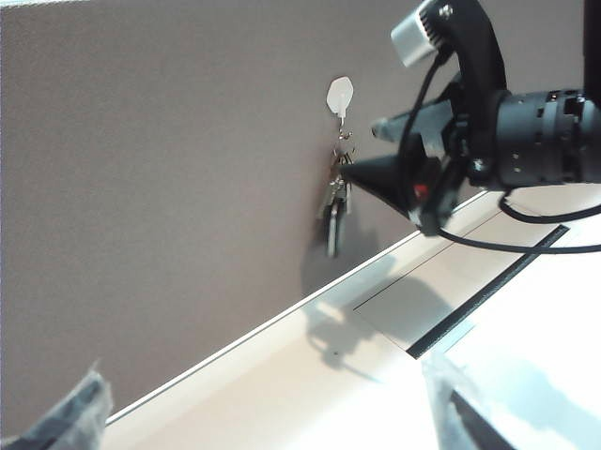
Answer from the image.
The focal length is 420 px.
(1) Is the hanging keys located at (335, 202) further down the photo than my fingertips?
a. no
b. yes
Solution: a
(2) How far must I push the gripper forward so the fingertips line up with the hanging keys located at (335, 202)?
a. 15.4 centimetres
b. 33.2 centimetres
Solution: b
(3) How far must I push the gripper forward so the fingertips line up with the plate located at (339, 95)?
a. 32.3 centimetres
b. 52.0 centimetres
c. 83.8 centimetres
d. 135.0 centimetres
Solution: a
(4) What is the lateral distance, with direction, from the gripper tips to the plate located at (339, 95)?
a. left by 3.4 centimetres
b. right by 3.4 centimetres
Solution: b
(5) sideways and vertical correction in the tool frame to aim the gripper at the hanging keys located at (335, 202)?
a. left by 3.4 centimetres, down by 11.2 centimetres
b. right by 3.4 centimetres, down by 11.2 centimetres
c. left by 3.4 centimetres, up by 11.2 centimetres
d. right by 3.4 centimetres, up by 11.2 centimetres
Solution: b
